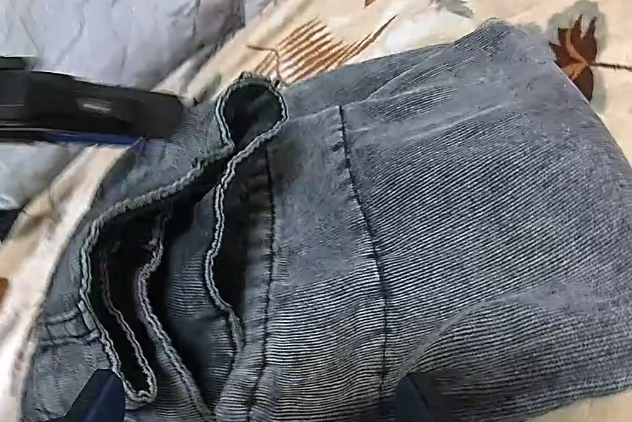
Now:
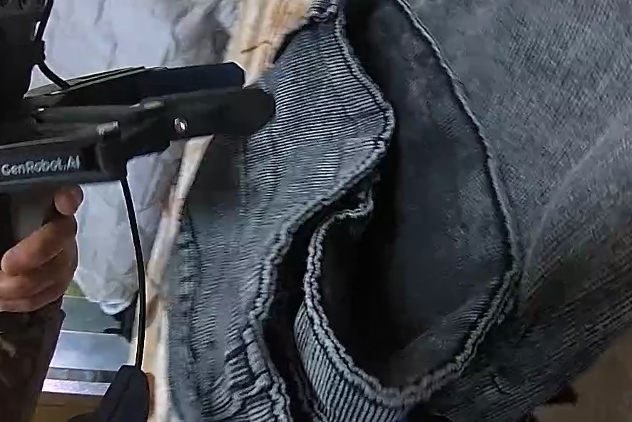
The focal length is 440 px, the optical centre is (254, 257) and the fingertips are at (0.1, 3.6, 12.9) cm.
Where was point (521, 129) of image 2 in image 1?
[457, 254]
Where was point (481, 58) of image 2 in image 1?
[455, 185]
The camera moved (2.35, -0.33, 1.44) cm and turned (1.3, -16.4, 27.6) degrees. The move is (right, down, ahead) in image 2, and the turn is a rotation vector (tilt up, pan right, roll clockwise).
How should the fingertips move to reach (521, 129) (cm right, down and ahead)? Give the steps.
In image 1: (457, 254)
Lens distortion: too large to triangulate
Depth by eye ≈ 10.1 cm
Right of the camera ≈ 7.3 cm
Down from the camera ≈ -3.5 cm
Offset = (right, down, depth) - fingertips = (7.3, -3.5, 10.1) - (0.1, 3.6, 12.9) = (7.2, -7.1, -2.8) cm
Between the fingers? no
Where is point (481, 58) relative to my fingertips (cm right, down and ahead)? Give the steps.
In image 1: (455, 185)
Lens distortion: too large to triangulate
Depth by eye ≈ 11.1 cm
Right of the camera ≈ 6.9 cm
Down from the camera ≈ -6.1 cm
Offset = (right, down, depth) - fingertips = (6.9, -6.1, 11.1) - (0.1, 3.6, 12.9) = (6.8, -9.7, -1.8) cm
Between the fingers? no
